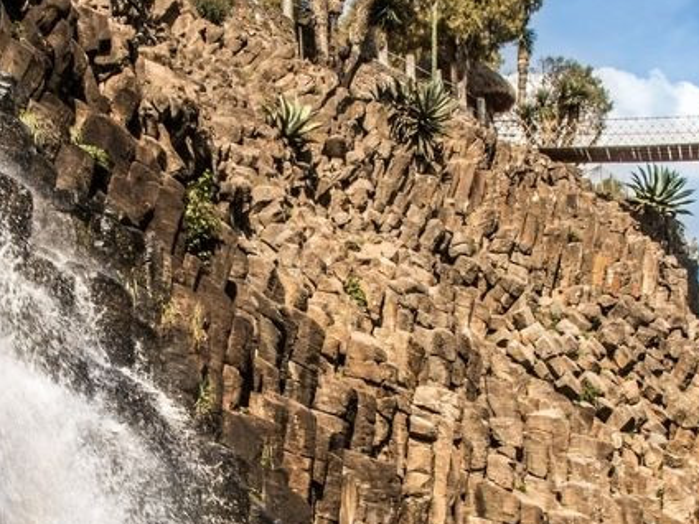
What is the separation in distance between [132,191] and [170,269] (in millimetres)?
1583

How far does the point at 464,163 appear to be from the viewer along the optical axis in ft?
189

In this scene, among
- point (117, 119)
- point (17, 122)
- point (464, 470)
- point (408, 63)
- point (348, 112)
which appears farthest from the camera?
point (408, 63)

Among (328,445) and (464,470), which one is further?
(464,470)

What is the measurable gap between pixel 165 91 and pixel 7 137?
13816 mm

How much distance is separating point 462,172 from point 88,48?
23039 millimetres

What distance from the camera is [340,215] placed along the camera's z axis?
48653 millimetres

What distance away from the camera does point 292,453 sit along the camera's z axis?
32950mm

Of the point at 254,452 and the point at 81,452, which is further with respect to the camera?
the point at 254,452

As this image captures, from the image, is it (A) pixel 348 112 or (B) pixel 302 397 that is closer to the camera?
(B) pixel 302 397

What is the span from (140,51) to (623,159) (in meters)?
27.9

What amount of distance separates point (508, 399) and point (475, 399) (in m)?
2.01

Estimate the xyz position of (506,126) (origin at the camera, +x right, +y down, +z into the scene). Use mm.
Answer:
(5853, -5064, 68214)

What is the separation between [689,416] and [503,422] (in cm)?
1217

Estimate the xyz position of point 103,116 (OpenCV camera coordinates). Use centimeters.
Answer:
(-439, -260, 3253)

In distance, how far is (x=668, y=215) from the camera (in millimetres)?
70672

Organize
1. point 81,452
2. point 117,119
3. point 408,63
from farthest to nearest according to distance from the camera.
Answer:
point 408,63 → point 117,119 → point 81,452

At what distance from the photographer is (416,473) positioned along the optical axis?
39.6 meters

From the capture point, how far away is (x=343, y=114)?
5282 centimetres

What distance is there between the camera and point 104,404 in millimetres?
25424

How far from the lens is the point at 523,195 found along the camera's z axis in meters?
59.4

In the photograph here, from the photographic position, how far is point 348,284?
4345 centimetres

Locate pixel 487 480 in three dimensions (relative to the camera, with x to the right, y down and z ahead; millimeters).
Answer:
(3178, 5047, 42418)
